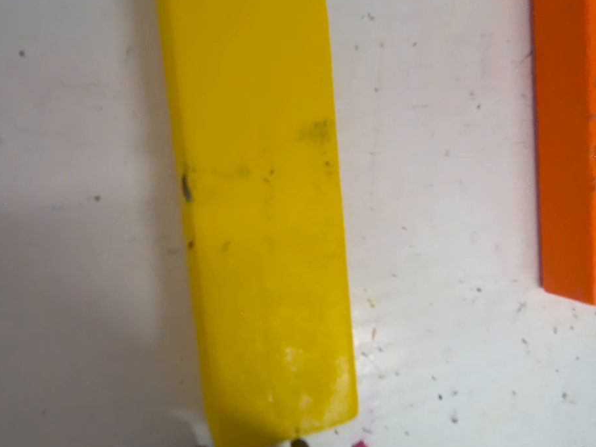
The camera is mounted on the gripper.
real distance the flat yellow wooden plank at [254, 181] to point [150, 294]: 0.03m
estimated depth of the flat yellow wooden plank at [254, 181]: 0.08m
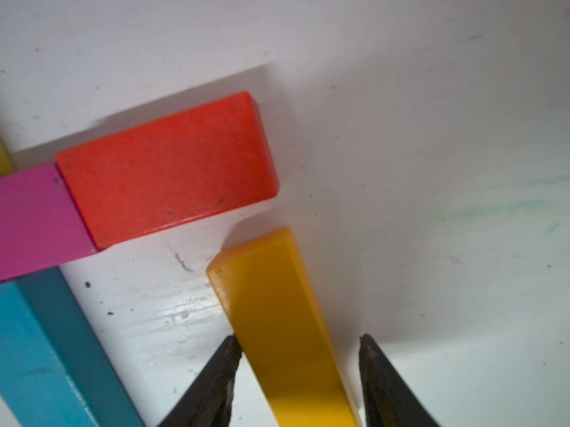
real distance the teal block at [8, 351] to the skewed amber block at [281, 332]: 0.10m
estimated depth of the teal block at [8, 351]: 0.09m
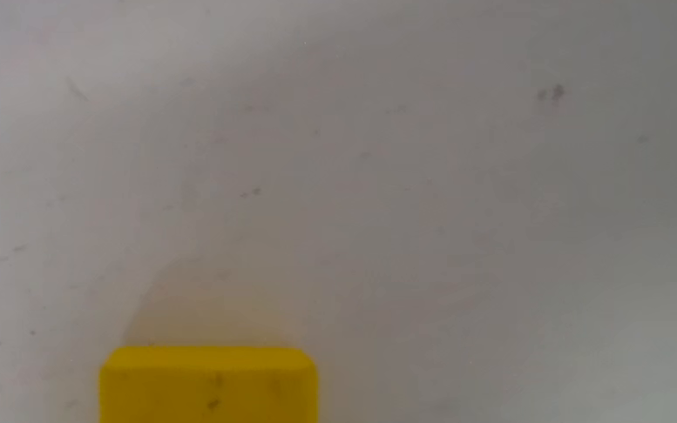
real distance point [310, 88] to point [258, 151]: 0.01m
estimated depth of point [612, 290]: 0.10m
